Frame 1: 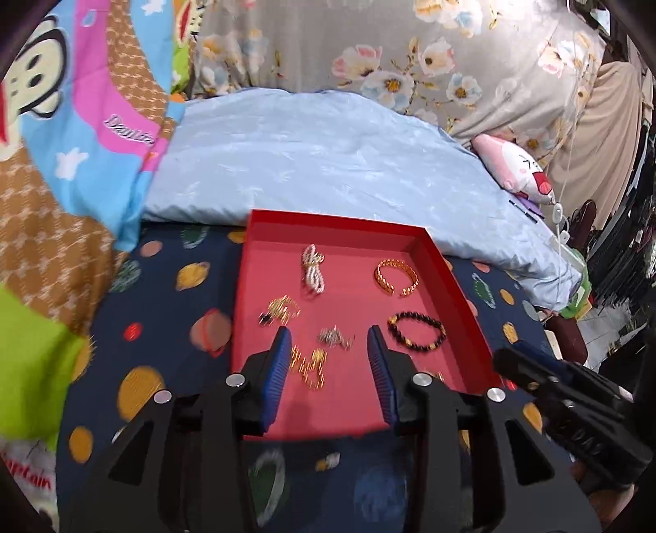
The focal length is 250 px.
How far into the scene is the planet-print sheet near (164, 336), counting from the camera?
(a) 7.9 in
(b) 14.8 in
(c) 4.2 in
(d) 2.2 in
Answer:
(a) 7.9 in
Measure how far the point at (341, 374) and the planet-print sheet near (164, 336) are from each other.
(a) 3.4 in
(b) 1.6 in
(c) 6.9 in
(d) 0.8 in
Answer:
(c) 6.9 in
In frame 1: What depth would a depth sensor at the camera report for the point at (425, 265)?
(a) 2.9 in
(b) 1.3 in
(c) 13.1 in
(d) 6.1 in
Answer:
(c) 13.1 in
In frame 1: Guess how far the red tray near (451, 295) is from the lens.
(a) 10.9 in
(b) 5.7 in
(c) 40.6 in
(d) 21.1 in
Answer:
(a) 10.9 in
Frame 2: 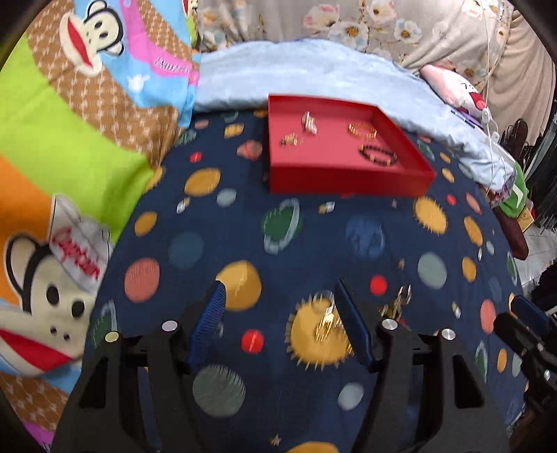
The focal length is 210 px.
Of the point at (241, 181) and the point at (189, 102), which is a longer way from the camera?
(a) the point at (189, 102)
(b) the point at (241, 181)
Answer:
(a) the point at (189, 102)
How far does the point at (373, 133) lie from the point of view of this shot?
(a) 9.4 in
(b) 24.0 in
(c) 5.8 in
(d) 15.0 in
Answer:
(d) 15.0 in
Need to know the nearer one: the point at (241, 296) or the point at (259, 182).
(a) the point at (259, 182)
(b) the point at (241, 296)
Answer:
(b) the point at (241, 296)
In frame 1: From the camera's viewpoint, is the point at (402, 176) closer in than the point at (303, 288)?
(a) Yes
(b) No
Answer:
(b) No
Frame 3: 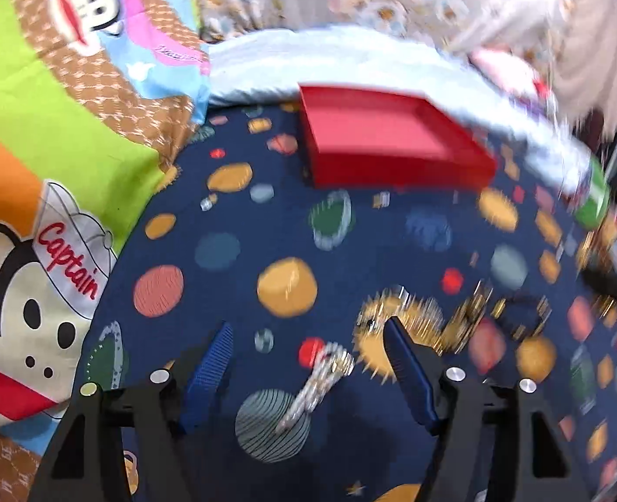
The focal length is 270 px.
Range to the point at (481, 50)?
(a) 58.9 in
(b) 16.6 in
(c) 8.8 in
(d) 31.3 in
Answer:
(d) 31.3 in
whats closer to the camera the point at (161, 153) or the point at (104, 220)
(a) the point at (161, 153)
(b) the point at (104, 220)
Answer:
(b) the point at (104, 220)
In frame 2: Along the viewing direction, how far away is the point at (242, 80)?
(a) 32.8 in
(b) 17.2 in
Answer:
(b) 17.2 in
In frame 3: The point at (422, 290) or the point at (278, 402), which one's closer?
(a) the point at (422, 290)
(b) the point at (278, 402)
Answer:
(b) the point at (278, 402)
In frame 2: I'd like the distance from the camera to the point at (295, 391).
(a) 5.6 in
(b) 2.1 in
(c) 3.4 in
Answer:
(a) 5.6 in
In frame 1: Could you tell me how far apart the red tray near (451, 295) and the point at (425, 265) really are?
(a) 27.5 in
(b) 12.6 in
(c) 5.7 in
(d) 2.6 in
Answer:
(d) 2.6 in
